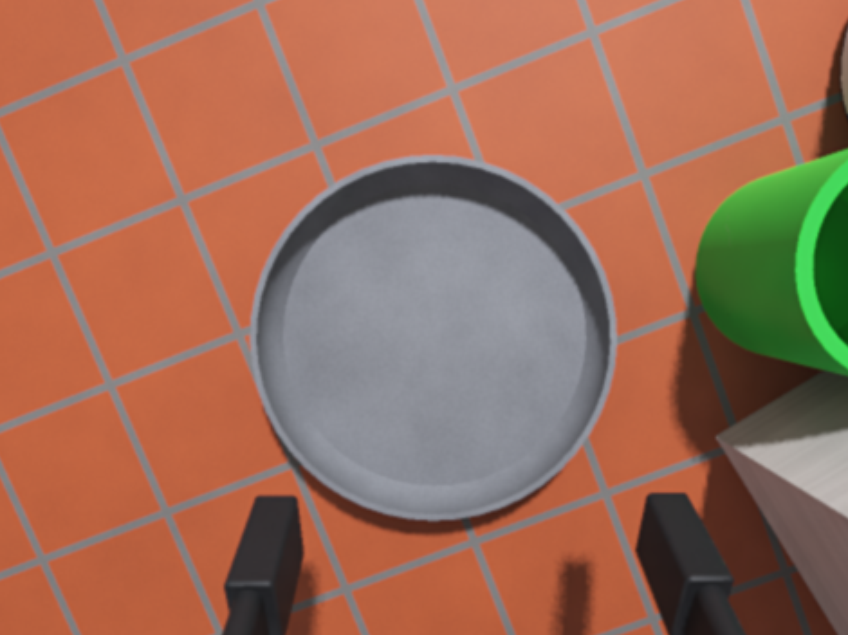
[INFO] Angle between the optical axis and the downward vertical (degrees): 5
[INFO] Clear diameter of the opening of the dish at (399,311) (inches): 4
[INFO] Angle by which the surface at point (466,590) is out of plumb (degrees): 90
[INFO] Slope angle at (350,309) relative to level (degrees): 0
